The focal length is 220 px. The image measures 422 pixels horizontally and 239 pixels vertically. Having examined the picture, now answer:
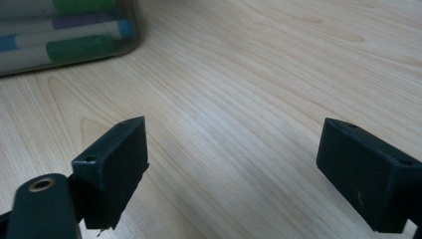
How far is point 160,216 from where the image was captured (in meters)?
0.11

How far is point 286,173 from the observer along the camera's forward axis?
0.13 metres

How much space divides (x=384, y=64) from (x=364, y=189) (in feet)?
0.52

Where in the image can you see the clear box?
(64, 34)

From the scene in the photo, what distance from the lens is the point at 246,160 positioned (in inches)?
5.14

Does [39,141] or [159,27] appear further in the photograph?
[159,27]

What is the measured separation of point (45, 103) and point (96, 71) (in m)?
0.04

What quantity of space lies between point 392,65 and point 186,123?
0.17 m

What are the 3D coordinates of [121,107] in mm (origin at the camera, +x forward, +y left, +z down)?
(156, 64, -8)

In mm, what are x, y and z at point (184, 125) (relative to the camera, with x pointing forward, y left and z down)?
(146, 17, 5)

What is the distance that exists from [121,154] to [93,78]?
130 mm

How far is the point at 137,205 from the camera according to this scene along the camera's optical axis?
117 millimetres

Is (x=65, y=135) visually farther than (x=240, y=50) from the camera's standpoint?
No

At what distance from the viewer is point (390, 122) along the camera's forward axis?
14.4cm

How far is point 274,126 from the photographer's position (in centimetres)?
14.4

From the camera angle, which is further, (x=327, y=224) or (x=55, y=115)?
(x=55, y=115)

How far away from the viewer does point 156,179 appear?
0.410ft

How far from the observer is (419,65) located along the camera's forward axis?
175mm
